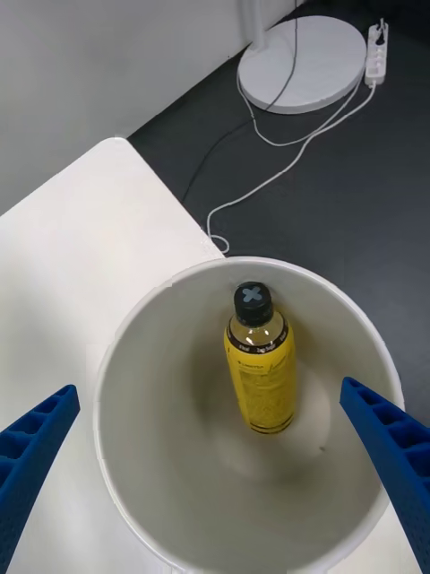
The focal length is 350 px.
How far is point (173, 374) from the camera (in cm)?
35.7
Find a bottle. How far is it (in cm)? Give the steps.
Location: (260, 352)
Edge pixels: (229, 364), (294, 351)
Size in pixels = sqrt((294 - 229)^2 + (364 - 351)^2) = 66 px
True size ≈ 5.9 cm
Distance from the camera = focal length * true size / size in pixels = 350 * 5.9 / 66 = 31.3 cm
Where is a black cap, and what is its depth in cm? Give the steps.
Location: (251, 303)
Edge pixels: (249, 281), (256, 326)
Size in pixels = sqrt((256 - 249)^2 + (326 - 281)^2) = 46 px
True size ≈ 3.6 cm
Distance from the camera = focal length * true size / size in pixels = 350 * 3.6 / 46 = 27.4 cm
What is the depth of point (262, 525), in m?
0.26
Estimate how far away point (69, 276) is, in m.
0.59
